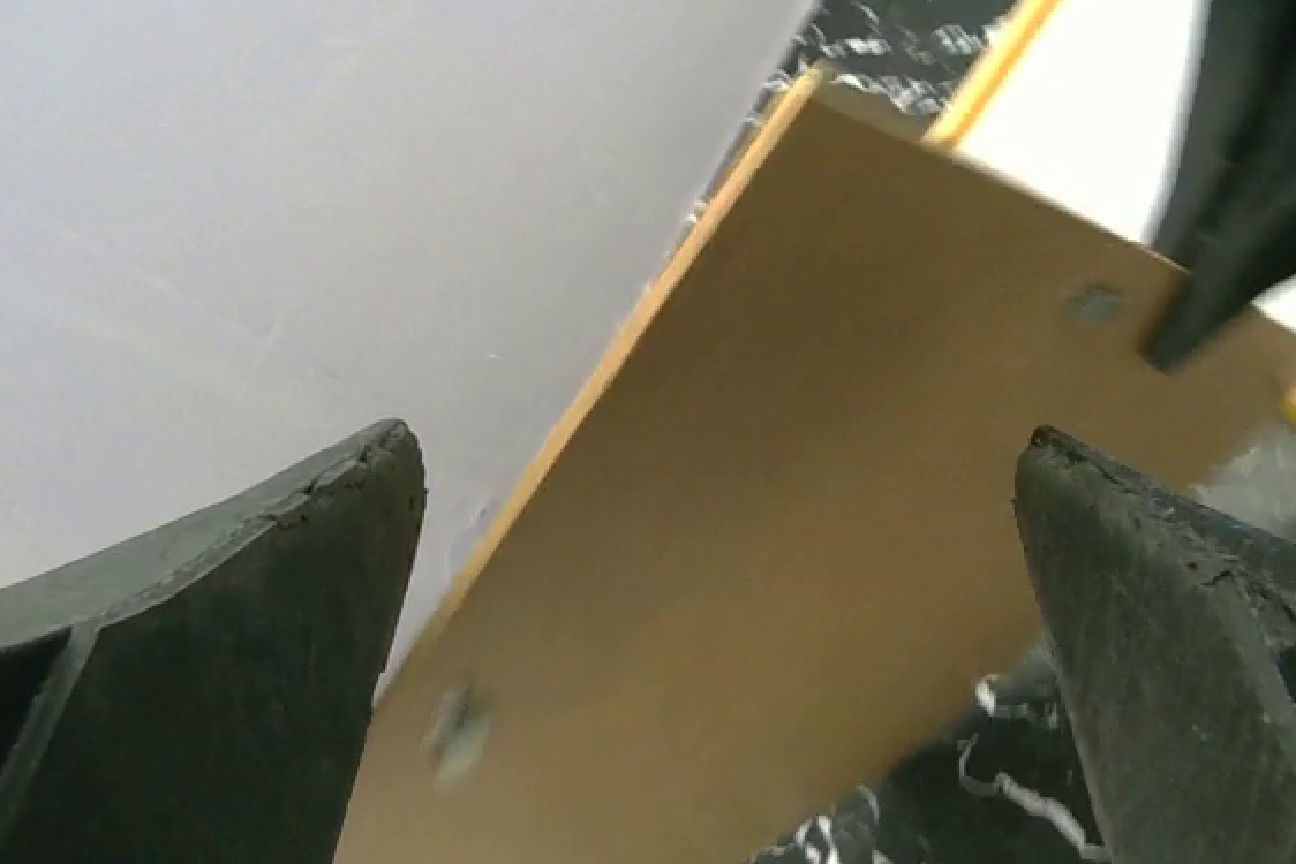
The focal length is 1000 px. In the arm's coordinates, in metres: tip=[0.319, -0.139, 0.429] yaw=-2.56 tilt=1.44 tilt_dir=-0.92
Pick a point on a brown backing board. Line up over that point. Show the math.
Brown backing board: pixel (732, 614)
Where the gripper would land: (715, 443)
Gap right in the picture ≈ -0.032 m
Gap up in the picture ≈ -0.008 m
Picture right, in the arm's axes = (cos(yaw), sin(yaw)) = (cos(-2.56), sin(-2.56)) = (-0.836, -0.549)
Picture up, in the arm's axes = (-sin(yaw), cos(yaw)) = (0.549, -0.836)
Move = gap right × picture right + gap up × picture up = -0.032 × (-0.836, -0.549) + (-0.008) × (0.549, -0.836) = (0.022, 0.024) m
New position = tip + move = (0.319, -0.139) + (0.022, 0.024) = (0.341, -0.115) m
Length of the move = √(0.022² + 0.024²) = 0.033 m
Lined up before moving (within 0.02 m)? 0.033 ≥ 0.02, so no
